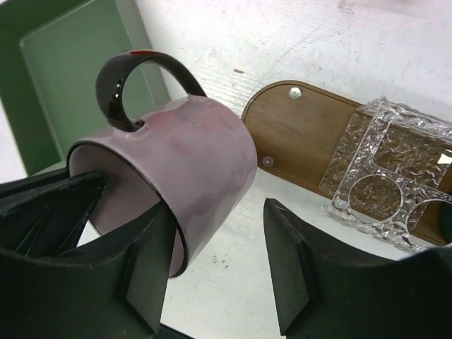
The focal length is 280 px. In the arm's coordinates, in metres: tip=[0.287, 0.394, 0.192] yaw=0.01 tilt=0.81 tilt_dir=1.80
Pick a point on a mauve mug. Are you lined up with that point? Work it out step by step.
Mauve mug: at (187, 155)
Spot straight below the gripper: (219, 203)
Gap right in the image ≈ -0.013 m
Gap up in the image ≈ 0.026 m
Image right, in the arm's axes = (cos(yaw), sin(yaw)) = (cos(0.01), sin(0.01)) = (1.000, 0.010)
Image up, in the arm's axes = (-sin(yaw), cos(yaw)) = (-0.010, 1.000)
Move = gap right * image right + gap up * image up = -0.013 * (1.000, 0.010) + 0.026 * (-0.010, 1.000) = (-0.013, 0.026) m
New position = tip + move = (0.287, 0.394) + (-0.013, 0.026) = (0.274, 0.420) m
Length of the move = sqrt((-0.013)^2 + 0.026^2) = 0.029 m
Lined up (within 0.02 m)? 0.029 >= 0.02, so no
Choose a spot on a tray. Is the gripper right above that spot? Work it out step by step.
Tray: at (57, 42)
Spot straight below the gripper: (219, 203)
Gap right in the image ≈ -0.264 m
Gap up in the image ≈ 0.168 m
Image right, in the arm's axes = (cos(yaw), sin(yaw)) = (cos(0.01), sin(0.01)) = (1.000, 0.010)
Image up, in the arm's axes = (-sin(yaw), cos(yaw)) = (-0.010, 1.000)
Move = gap right * image right + gap up * image up = -0.264 * (1.000, 0.010) + 0.168 * (-0.010, 1.000) = (-0.266, 0.165) m
New position = tip + move = (0.287, 0.394) + (-0.266, 0.165) = (0.021, 0.559) m
Length of the move = sqrt((-0.266)^2 + 0.165^2) = 0.313 m
Lined up (within 0.02 m)? 0.313 >= 0.02, so no
